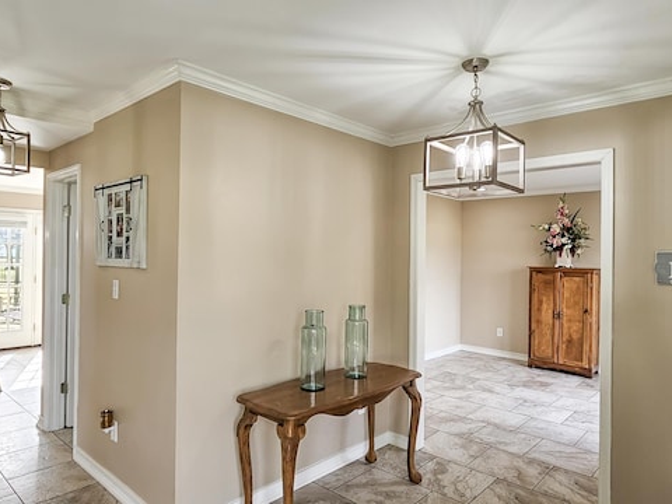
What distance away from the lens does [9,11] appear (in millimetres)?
1778

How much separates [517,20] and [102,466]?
337cm

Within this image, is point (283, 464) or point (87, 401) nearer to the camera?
point (283, 464)

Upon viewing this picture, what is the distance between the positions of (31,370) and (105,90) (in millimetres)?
4514

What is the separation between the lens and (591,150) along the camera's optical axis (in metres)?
2.74

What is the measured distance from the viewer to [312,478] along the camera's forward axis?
9.95 ft

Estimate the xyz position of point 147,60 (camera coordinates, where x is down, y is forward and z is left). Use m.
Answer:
(-0.93, 2.24, 0.92)

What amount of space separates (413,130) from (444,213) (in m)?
3.62

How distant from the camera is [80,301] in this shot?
10.5 feet

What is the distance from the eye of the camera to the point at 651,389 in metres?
2.52

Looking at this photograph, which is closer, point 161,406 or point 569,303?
point 161,406

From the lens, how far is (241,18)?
1.84 metres

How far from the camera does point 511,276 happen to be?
6.75 meters

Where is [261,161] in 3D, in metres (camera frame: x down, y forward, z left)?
(-0.53, 2.72, 0.44)

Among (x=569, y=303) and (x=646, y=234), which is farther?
(x=569, y=303)

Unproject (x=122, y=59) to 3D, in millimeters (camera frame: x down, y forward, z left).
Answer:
(-934, 2226, 1036)

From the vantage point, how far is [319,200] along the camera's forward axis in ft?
10.2

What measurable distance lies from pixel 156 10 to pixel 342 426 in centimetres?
273

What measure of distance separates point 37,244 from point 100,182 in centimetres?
502

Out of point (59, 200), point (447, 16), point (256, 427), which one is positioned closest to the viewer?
point (447, 16)

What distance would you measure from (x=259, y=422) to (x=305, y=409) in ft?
1.74

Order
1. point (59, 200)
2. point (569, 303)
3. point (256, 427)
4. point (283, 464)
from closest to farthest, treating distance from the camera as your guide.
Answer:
point (283, 464), point (256, 427), point (59, 200), point (569, 303)

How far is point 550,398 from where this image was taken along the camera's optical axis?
4.88 metres
